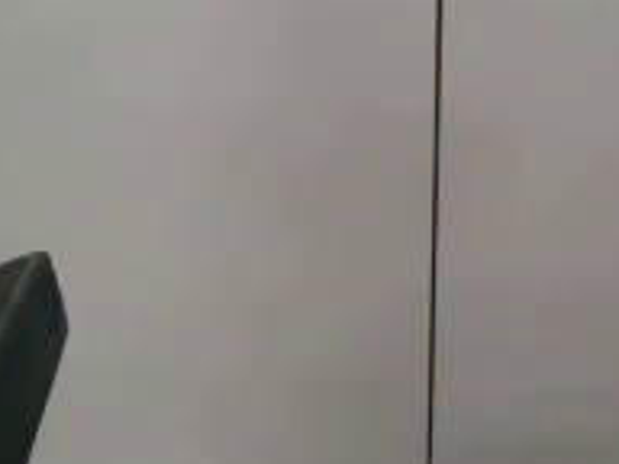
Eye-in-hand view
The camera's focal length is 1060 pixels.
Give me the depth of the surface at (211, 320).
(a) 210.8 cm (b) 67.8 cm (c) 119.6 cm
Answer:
(b)
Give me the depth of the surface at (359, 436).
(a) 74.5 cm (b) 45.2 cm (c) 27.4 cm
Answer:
(a)
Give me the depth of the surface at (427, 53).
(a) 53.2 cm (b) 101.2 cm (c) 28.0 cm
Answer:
(a)
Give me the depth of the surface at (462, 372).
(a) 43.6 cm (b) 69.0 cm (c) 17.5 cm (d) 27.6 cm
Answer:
(b)
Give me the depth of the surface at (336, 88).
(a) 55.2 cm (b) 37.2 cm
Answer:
(a)
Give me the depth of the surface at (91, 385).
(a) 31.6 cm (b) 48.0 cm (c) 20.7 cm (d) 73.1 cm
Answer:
(d)
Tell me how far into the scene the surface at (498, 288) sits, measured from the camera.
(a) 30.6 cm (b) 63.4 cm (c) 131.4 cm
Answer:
(b)
